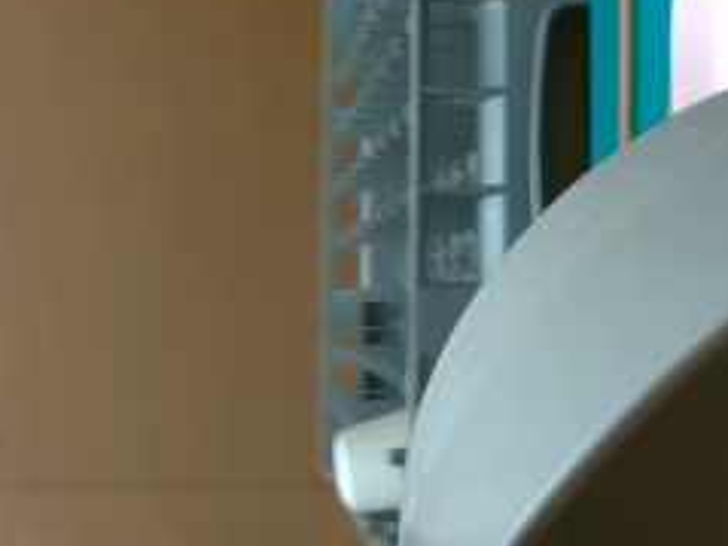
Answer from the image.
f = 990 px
(1) Find the depth of the spot at pixel (613, 358). [inches] Just the number.
Solution: 2.7
(2) Give me the range from the camera to the spot at pixel (689, 254). [inches] Just the number.
Solution: 2.8
(3) Depth estimate for the spot at pixel (504, 306), please. [inches] Just the number.
Solution: 3.7
(4) quick q: the spot at pixel (56, 169) under 70 inches from the cam?
Solution: Yes
(5) Need depth of the spot at pixel (327, 507) from the camera. [inches] Just the number.
Solution: 43.1
